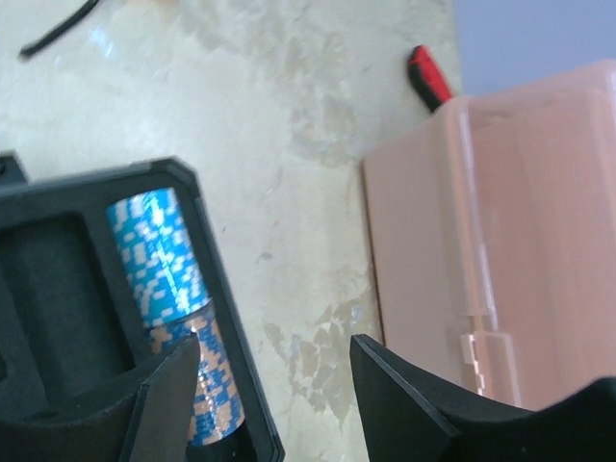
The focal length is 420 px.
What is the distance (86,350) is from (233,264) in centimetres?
12.4

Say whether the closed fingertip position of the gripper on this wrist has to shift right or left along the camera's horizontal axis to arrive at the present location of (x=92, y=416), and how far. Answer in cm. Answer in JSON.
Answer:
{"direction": "left", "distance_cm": 2.3}

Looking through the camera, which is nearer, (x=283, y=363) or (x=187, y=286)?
(x=187, y=286)

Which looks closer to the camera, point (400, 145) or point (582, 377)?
point (582, 377)

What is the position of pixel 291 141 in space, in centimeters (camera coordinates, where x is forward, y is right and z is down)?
(36.8, -1.5, -7.8)

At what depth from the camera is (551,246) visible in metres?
0.280

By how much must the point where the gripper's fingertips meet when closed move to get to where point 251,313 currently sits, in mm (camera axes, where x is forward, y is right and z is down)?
(175, -32, 26)

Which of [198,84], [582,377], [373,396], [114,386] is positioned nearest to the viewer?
[114,386]

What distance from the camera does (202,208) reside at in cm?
24.9

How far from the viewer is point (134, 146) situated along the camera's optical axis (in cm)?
28.0

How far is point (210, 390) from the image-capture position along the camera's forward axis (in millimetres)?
219

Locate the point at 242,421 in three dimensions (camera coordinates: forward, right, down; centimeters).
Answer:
(23.2, -3.7, 10.8)

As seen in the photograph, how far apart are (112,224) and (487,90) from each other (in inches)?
19.65

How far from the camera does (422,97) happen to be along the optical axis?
0.500m

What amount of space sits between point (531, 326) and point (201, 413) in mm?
223

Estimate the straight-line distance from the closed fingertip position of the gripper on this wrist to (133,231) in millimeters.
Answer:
108

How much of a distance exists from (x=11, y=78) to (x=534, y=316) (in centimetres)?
36.6

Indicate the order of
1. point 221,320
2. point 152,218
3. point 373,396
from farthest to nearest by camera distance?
point 221,320 > point 152,218 > point 373,396

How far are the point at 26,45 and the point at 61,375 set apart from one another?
0.652 ft

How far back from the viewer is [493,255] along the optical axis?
1.009 ft

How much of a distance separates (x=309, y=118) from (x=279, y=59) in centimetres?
5.8

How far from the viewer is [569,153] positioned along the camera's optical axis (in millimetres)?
271

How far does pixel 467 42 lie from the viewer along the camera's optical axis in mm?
567

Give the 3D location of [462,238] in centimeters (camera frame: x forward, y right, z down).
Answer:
(31.7, 11.4, 0.5)

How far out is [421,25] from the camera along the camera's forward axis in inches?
20.68

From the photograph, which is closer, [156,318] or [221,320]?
[156,318]

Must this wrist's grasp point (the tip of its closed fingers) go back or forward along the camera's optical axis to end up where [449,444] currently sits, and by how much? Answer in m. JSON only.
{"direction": "back", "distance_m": 0.081}
